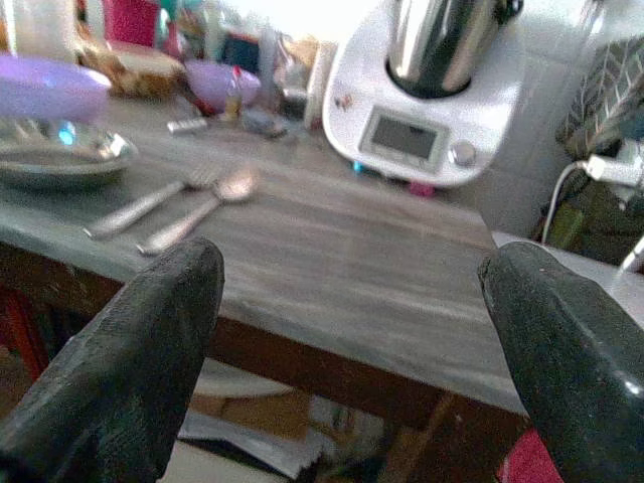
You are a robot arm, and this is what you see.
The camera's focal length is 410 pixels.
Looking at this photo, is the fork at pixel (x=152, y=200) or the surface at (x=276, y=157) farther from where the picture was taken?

Looks like the surface at (x=276, y=157).

